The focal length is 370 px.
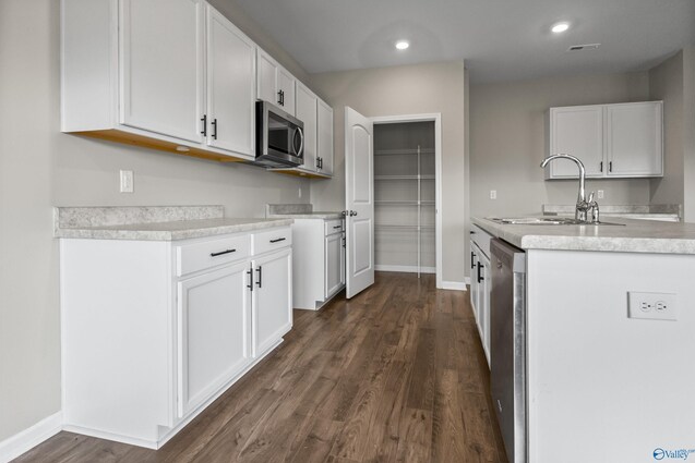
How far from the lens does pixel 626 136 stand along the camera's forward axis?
14.1 ft

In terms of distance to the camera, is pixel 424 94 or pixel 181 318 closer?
pixel 181 318

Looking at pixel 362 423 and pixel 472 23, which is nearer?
pixel 362 423

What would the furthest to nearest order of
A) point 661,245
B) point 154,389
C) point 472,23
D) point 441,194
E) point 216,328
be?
point 441,194, point 472,23, point 216,328, point 154,389, point 661,245

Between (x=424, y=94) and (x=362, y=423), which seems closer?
(x=362, y=423)

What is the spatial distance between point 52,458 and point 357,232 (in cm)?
293

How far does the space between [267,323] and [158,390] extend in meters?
0.83

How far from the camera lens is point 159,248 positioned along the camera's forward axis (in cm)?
147

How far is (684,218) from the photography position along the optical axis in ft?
12.8

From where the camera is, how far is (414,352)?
2408mm

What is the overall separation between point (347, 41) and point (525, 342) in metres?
3.42

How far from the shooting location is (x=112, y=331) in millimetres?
1530

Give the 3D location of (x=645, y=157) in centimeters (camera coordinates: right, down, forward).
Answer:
(342, -85, 426)

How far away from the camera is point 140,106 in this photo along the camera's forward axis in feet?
5.42

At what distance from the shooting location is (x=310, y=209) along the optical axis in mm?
4497

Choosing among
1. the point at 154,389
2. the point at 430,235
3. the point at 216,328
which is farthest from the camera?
the point at 430,235

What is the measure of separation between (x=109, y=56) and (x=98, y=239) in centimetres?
76

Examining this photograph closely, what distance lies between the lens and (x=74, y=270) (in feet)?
5.17

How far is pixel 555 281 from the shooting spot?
1.10 meters

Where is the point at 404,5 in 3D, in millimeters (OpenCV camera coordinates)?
(465, -1852, 3046)

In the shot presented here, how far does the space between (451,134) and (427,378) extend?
297cm

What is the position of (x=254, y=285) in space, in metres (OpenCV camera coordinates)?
(-0.52, 0.31, 2.09)

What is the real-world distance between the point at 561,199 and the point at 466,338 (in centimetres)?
303
